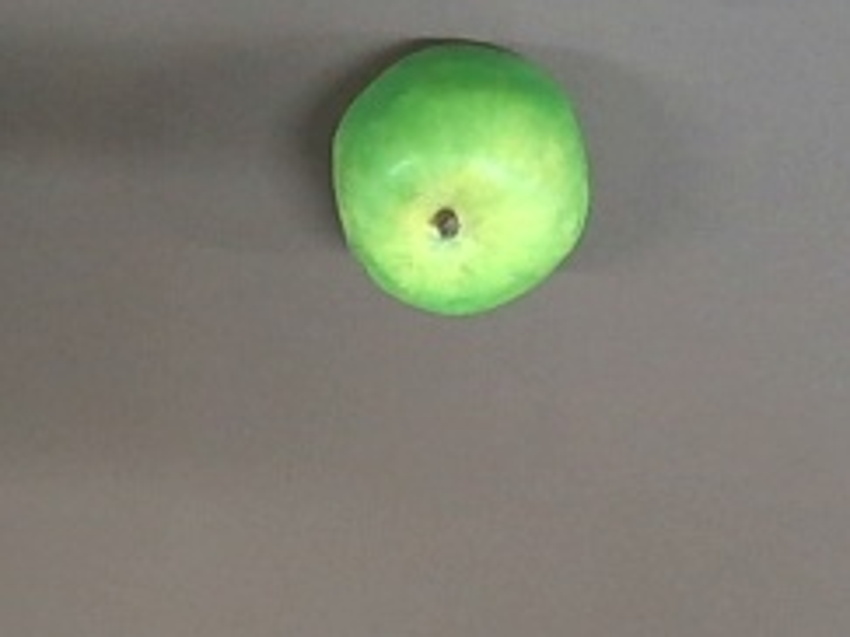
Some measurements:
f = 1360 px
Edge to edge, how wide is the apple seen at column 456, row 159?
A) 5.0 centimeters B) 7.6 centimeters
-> B
